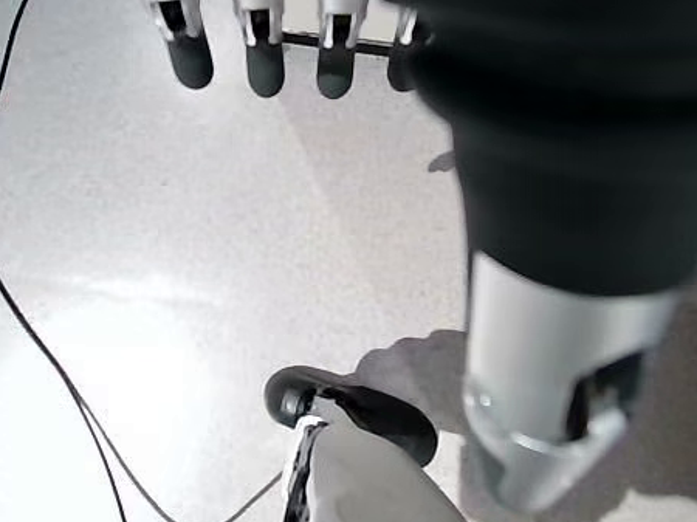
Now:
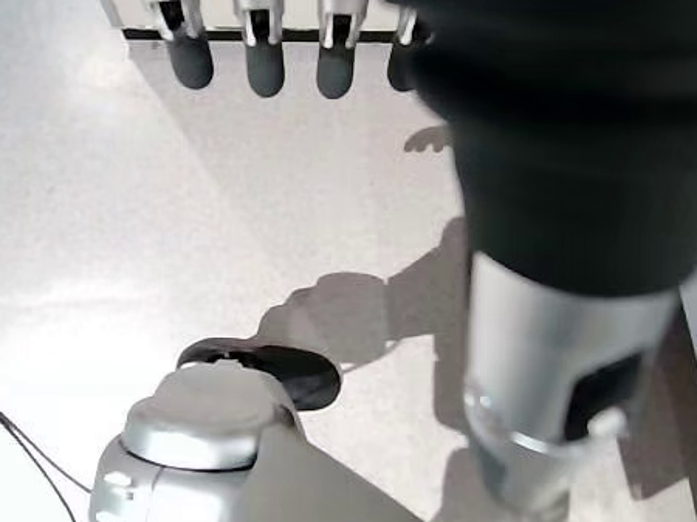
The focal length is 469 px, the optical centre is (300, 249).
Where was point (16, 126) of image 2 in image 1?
[140, 111]
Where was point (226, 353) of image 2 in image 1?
[321, 389]
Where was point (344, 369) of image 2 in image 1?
[441, 428]
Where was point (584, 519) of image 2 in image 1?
out of view
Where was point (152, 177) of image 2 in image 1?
[266, 183]
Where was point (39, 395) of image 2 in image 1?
[122, 391]
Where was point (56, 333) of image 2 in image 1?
[148, 330]
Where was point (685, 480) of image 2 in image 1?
out of view
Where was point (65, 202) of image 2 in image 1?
[177, 195]
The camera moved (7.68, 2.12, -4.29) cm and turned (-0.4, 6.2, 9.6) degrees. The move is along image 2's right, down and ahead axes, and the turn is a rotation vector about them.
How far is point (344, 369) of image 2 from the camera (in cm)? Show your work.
Match in image 1: (441, 428)
Lens distortion: small
With the camera's turn undone = (441, 428) rotated by (0.4, -6.2, -9.6) degrees = (414, 398)
Disparity in x = 414 - 344 = 70 px
Pixels from centre = 414 - 300 = 114 px
Depth = (focal length * move right - pixels from centre * move ahead) / disparity = (469 * 7.68 - 114 * (-4.29)) / 70 = (3601.92 - (-489.06)) / 70 = 4090.98 / 70 = 58.4 cm
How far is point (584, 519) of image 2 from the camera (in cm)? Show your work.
Match in image 1: out of view, so can't triangulate
Depth ~ 54.9 cm
